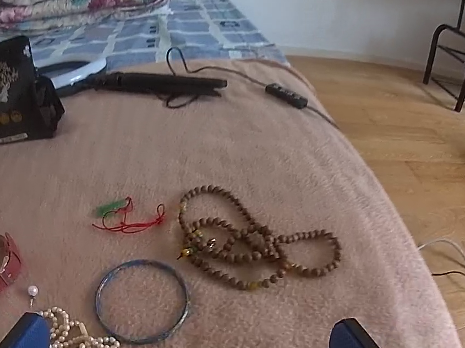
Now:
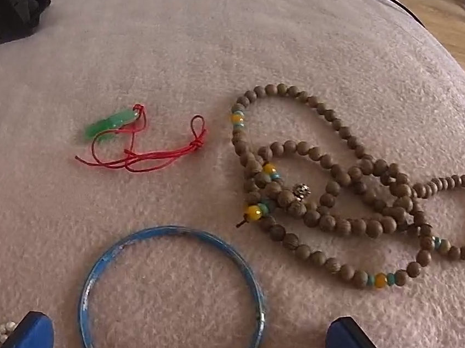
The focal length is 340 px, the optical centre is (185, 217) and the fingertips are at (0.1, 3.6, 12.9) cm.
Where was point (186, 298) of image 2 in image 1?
[150, 293]
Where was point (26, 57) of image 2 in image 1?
[53, 156]
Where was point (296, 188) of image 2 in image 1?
[209, 240]
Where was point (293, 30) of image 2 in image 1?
[227, 146]
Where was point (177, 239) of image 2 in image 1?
[147, 266]
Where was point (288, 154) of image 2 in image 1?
[208, 224]
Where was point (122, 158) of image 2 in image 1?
[119, 226]
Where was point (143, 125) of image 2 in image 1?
[131, 208]
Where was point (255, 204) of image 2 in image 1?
[186, 248]
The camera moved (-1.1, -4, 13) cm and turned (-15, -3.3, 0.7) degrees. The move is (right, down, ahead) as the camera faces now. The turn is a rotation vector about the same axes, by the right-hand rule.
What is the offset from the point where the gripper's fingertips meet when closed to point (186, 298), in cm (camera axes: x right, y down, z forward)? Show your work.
Match in image 1: (150, 293)
Lens distortion: small
With the camera's turn undone = (150, 293) rotated by (15, 3.3, -0.7) degrees = (171, 203)
Disparity in y = 203 - 298 = -95 px
Pixels from centre = 203 - 217 = -14 px
Depth = (focal length · move down - pixels from centre · move ahead) / disparity = (340 · (-4) - (-14) · 13) / (-95) = (-1360 - (-182)) / (-95) = -1178 / (-95) = 12.4 cm
Right of the camera = (x - centre x) · depth / focal length = (186 - 185) · 12.4 / 340 = 0.0 cm
Down from the camera = (y - centre y) · depth / focal length = (298 - 217) · 12.4 / 340 = 3.0 cm
Offset = (right, down, depth) - fingertips = (0.0, 3.0, 12.4) - (0.1, 3.6, 12.9) = (-0.1, -0.6, -0.5) cm
Is that point where the fingertips would close? yes
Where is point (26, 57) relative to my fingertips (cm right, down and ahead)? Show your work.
Match in image 1: (53, 156)
Lens distortion: too large to triangulate
Depth by eye ≈ 23.5 cm
Right of the camera ≈ -13.1 cm
Down from the camera ≈ -13.2 cm
Offset = (right, down, depth) - fingertips = (-13.1, -13.2, 23.5) - (0.1, 3.6, 12.9) = (-13.2, -16.8, 10.6) cm
Is that point where the fingertips would close? no
